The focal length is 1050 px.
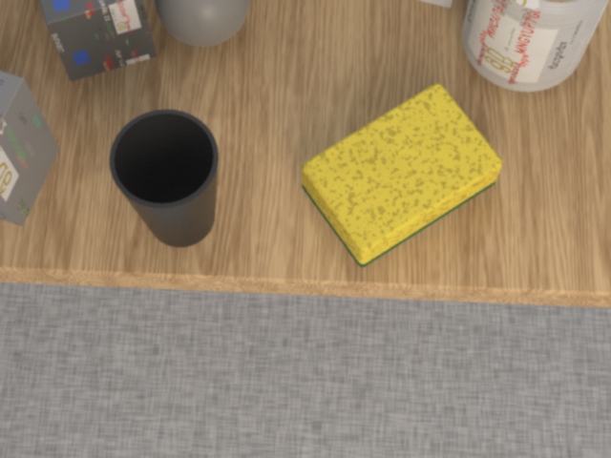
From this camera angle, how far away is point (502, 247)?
0.71 m

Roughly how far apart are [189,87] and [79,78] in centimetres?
7.9

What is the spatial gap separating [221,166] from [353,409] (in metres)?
0.69

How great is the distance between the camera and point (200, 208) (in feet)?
2.11

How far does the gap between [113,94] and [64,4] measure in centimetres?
8.4

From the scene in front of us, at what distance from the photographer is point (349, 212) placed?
0.68 meters

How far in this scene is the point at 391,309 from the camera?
1395mm

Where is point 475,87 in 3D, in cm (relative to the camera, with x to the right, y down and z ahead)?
(12.3, -10.2, 75.2)

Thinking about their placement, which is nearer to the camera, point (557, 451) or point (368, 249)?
point (368, 249)

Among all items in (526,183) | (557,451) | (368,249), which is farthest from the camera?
(557,451)

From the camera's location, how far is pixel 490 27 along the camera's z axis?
2.285ft

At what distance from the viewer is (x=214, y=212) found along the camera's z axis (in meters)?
0.69

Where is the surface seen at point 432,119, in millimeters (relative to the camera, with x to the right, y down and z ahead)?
(86, -74, 705)

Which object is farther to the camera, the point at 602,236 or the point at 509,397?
the point at 509,397

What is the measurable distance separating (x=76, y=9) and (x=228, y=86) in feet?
0.40

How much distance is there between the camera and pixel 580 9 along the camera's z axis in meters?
0.65

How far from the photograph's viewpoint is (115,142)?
63.3cm
